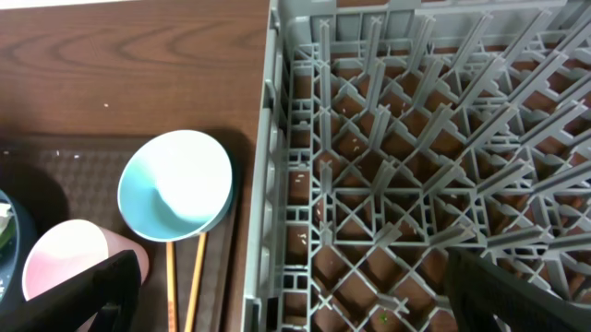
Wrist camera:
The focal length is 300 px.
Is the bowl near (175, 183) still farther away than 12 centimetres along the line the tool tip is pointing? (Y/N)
Y

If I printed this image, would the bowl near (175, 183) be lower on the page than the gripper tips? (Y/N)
N

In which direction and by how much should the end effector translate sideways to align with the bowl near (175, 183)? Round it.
14 centimetres to the left

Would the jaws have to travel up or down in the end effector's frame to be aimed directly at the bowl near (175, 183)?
down

